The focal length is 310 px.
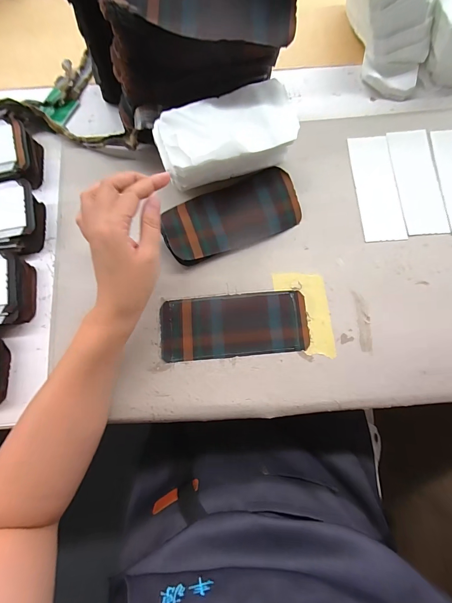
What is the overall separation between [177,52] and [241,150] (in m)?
0.107

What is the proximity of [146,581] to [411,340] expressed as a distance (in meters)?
0.336

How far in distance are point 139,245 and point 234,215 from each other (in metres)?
0.139

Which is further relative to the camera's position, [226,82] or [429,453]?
[429,453]

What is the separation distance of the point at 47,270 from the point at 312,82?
0.439 m

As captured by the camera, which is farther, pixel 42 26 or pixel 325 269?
pixel 42 26

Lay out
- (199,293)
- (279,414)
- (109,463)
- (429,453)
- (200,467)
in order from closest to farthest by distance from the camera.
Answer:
1. (279,414)
2. (199,293)
3. (200,467)
4. (109,463)
5. (429,453)

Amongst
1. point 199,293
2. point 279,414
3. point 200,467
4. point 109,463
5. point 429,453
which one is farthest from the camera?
point 429,453

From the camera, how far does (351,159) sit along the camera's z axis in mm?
405

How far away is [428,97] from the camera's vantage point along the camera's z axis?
1.391 ft

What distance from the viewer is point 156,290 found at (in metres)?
0.361

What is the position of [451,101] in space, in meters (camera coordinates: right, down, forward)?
(0.307, -0.273, 0.421)

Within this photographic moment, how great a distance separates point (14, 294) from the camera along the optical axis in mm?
338

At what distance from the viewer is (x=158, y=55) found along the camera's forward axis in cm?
30.0

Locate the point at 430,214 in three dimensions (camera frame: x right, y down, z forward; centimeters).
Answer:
(25.3, -10.7, 38.3)

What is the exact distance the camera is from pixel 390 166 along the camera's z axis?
1.318 feet

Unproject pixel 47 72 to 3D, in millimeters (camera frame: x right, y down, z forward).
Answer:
(-262, -337, 455)

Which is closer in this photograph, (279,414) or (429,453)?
(279,414)

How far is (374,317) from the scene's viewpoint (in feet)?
1.159

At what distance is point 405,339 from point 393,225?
141 mm

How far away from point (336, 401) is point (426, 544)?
557mm

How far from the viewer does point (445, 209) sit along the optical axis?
1.259 ft

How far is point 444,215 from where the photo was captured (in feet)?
1.251
